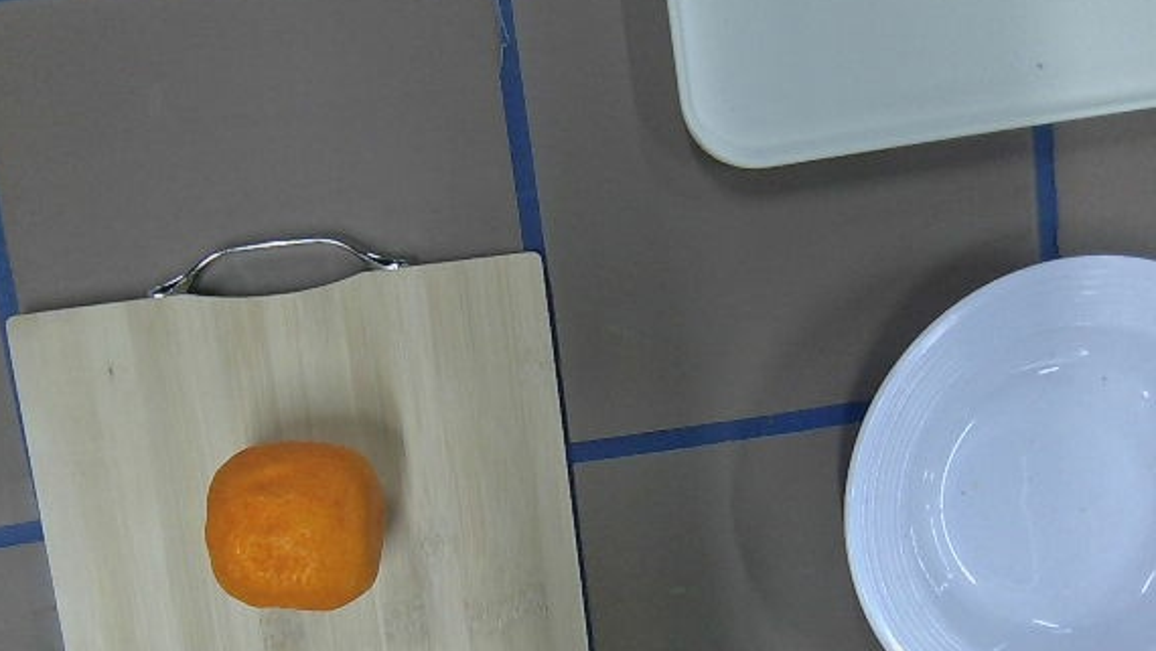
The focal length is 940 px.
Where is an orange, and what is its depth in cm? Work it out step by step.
Pixel: (293, 508)
Endpoints: (205, 526), (384, 526)
Size in pixels = 384 - 205 = 179 px
Physical size ≈ 7.1 cm
Distance from the camera = focal length * physical size / size in pixels = 940 * 7.1 / 179 = 37.3 cm
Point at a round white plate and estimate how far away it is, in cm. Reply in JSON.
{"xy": [1000, 495], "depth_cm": 45.1}
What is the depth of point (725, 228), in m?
0.437
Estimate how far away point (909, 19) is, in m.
0.427
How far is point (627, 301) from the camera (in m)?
0.440
